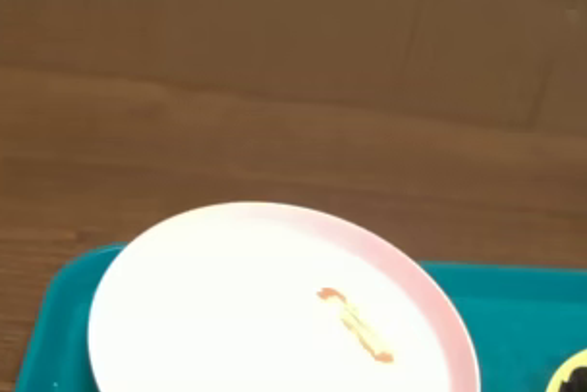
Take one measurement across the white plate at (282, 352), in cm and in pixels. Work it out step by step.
Actual size ≈ 18.3 cm
Edges: (91, 360), (474, 360)
Size in the image = 474 - 91 = 383 px
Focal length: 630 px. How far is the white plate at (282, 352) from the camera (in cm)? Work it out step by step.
Distance = focal length × actual size / size in the image = 630 × 18.3 / 383 = 30.1 cm
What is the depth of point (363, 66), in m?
0.606
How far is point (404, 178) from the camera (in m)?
0.504
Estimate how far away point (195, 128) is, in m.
0.534
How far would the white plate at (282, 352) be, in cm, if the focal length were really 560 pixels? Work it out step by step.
Distance = focal length × actual size / size in the image = 560 × 18.3 / 383 = 26.8 cm
